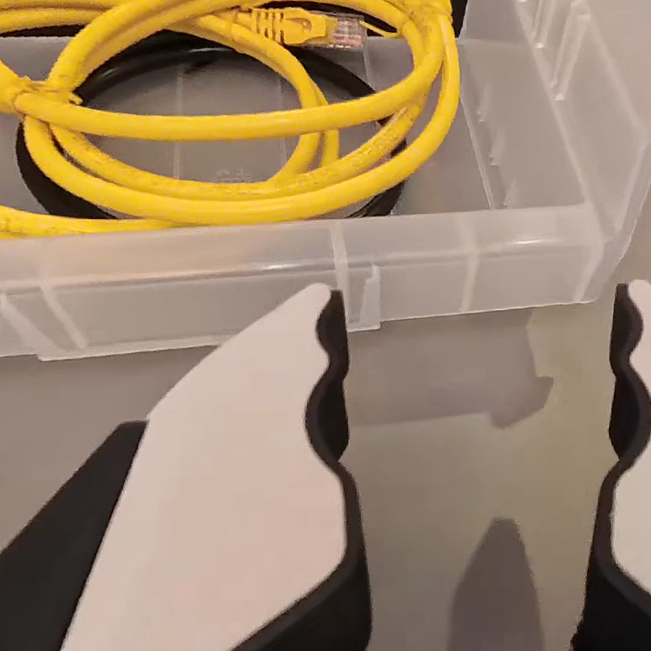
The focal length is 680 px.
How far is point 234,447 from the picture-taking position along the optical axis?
91 millimetres

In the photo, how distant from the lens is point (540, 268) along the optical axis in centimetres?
16.7

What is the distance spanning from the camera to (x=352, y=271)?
164mm

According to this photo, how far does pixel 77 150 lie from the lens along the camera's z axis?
7.76 inches
